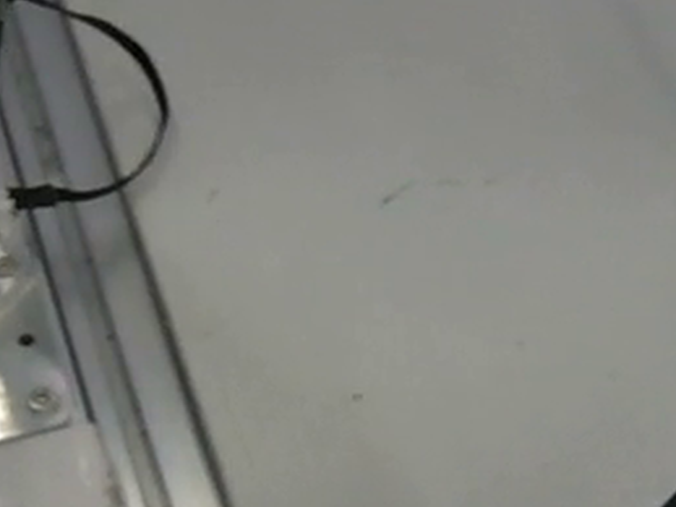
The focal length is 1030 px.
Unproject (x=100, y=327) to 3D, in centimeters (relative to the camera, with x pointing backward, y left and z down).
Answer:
(-44.6, 9.6, 3.2)

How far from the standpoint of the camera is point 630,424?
453 millimetres

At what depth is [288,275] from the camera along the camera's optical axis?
18.57 inches

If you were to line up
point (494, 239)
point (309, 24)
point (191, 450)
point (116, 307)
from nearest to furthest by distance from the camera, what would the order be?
point (191, 450), point (116, 307), point (494, 239), point (309, 24)

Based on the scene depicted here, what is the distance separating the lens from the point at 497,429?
1.455ft

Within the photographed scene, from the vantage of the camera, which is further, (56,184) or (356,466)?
(56,184)

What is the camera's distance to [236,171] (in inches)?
19.59

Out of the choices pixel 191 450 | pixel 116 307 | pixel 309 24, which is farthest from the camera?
pixel 309 24

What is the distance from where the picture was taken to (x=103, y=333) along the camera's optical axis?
0.45m

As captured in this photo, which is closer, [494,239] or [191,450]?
[191,450]

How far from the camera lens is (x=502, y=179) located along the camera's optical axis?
51.7 centimetres

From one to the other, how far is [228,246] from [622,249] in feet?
0.63

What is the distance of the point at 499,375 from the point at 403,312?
0.05 m

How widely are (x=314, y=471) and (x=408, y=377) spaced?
0.06 meters

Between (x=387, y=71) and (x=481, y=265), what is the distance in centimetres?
11.8

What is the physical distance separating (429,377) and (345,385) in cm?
3.7

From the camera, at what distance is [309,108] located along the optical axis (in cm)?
52.3

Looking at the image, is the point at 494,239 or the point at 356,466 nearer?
the point at 356,466

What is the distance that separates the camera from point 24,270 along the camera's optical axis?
0.45m

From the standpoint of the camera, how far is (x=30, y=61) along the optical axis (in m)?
0.52

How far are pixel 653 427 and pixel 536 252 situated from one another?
0.10 metres

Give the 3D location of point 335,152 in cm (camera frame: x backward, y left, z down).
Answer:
(-51.1, 0.0, -4.7)

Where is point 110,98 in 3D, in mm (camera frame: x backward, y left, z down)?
(-510, 102, -69)
